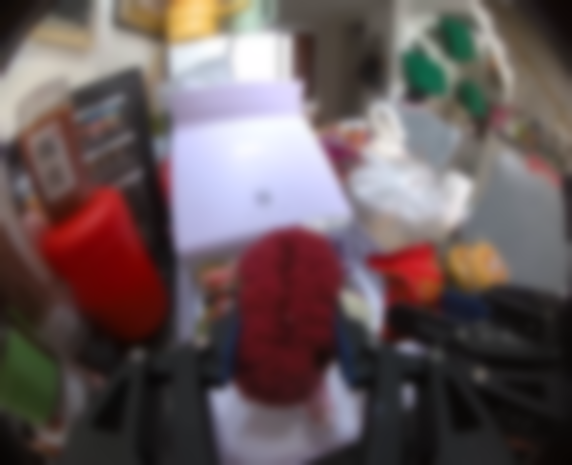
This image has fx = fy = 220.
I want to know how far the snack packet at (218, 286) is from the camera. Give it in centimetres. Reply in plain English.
I'd say 18.9 centimeters.
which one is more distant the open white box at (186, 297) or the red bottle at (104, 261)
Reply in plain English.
The open white box, I'd say.
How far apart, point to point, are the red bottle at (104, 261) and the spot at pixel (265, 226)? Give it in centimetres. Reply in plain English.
Estimated: 17.4 centimeters.
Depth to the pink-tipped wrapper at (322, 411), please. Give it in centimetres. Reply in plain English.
About 14.6 centimeters from the camera.
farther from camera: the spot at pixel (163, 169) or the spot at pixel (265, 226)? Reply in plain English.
That's the spot at pixel (163, 169).
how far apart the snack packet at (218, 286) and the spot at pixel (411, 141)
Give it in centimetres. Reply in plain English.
roughly 72.5 centimeters
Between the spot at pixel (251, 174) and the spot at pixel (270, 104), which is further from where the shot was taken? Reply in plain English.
Farther: the spot at pixel (270, 104)
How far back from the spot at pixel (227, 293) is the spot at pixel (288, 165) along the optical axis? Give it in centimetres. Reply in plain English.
It's 10.1 centimeters farther away.
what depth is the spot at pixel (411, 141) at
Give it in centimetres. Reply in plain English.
Somewhere near 58.5 centimeters.
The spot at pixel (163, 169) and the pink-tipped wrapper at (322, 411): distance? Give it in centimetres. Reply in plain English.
Just about 39.4 centimeters.
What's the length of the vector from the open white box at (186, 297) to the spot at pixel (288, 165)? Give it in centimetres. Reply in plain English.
It's about 20.9 centimeters.
